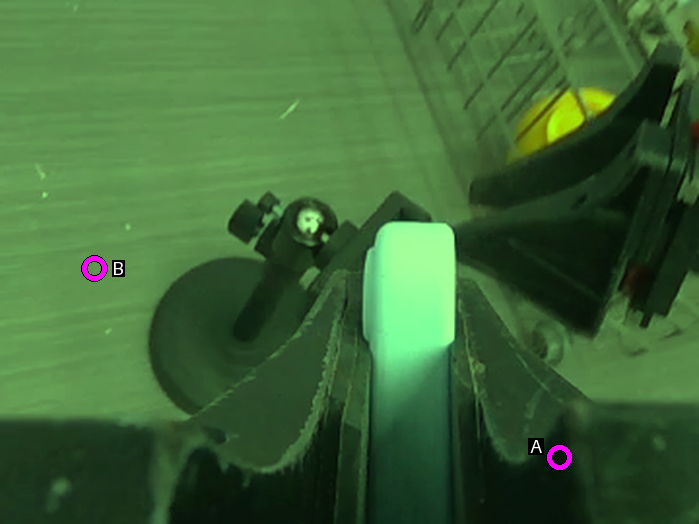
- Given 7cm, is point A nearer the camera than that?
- yes
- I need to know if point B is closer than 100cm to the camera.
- yes
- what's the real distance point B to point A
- Best guess: 49.5cm.
